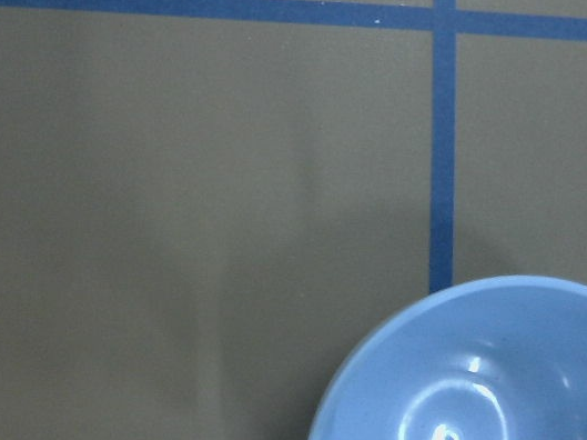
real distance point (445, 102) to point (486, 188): 4 centimetres
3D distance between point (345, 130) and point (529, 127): 8 centimetres
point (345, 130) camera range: 21 centimetres
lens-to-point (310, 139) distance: 21 centimetres
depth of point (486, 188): 21 centimetres
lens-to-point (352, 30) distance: 21 centimetres
